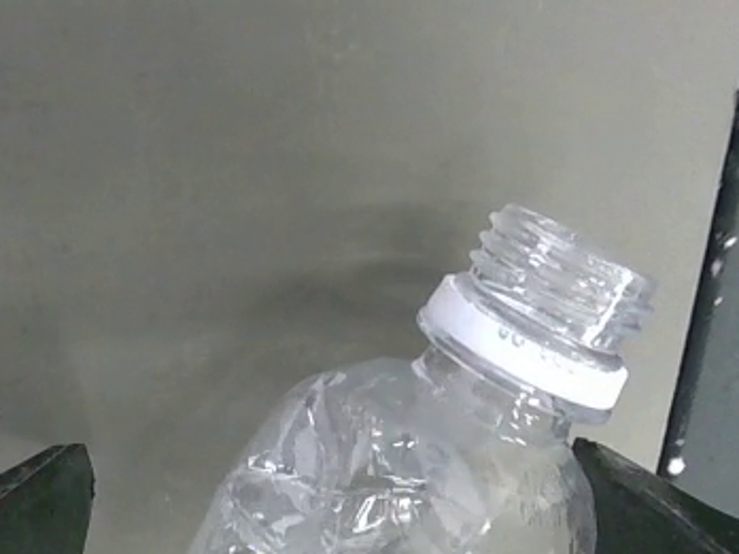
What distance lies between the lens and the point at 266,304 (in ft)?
0.478

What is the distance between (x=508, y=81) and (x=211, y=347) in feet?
0.220

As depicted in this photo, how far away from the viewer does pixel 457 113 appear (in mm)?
138

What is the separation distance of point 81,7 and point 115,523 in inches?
3.80

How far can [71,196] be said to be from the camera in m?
0.131

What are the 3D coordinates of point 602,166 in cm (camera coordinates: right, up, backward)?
(3.9, 1.9, -14.7)

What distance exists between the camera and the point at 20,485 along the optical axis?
112 mm

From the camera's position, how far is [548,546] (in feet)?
0.360

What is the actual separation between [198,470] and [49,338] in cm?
3.9

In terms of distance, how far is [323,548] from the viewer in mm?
109

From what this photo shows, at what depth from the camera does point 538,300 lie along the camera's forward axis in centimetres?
11.0

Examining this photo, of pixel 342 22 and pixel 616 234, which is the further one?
pixel 616 234

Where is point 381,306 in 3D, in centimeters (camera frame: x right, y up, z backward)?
(0.2, -0.6, -15.0)

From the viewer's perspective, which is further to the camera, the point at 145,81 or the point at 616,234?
the point at 616,234

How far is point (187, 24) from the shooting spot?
124 millimetres

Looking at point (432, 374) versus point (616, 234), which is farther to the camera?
point (616, 234)

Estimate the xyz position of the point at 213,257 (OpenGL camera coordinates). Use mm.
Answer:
(-26, 3, -140)

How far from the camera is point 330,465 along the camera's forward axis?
0.115 meters

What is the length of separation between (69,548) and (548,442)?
3.07 inches

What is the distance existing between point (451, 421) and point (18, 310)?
77mm

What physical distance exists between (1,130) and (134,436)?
6.0 cm
